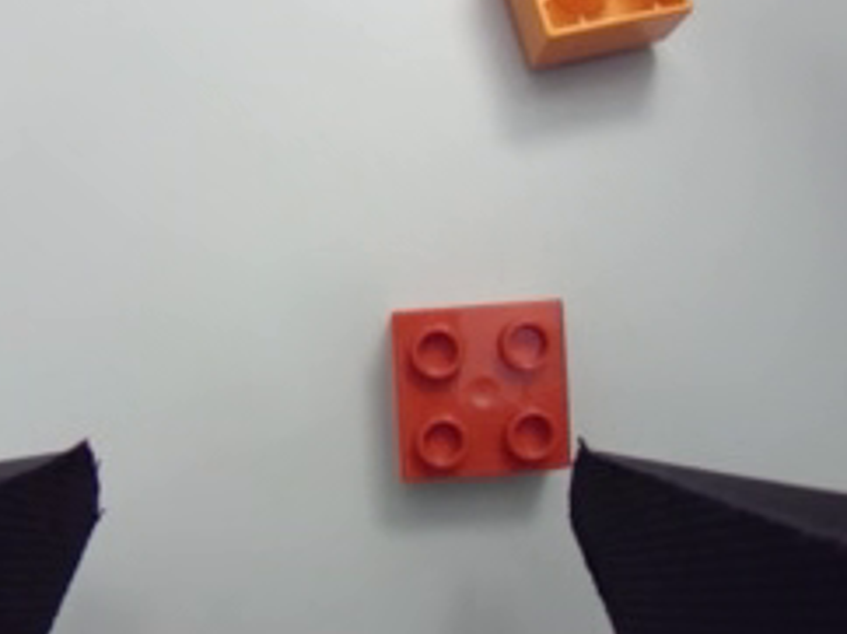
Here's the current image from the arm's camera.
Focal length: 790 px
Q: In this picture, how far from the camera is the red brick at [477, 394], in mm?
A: 142 millimeters.
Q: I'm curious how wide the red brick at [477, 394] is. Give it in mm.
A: 32 millimeters.
